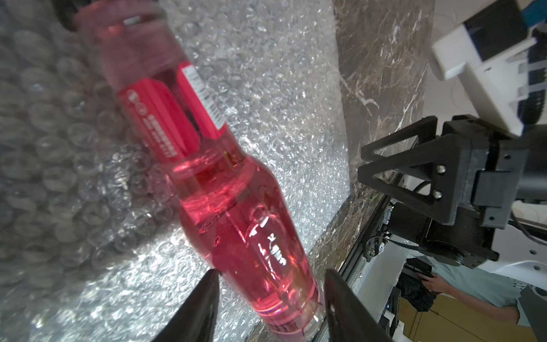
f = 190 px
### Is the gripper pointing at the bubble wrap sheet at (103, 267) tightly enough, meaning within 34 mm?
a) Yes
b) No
b

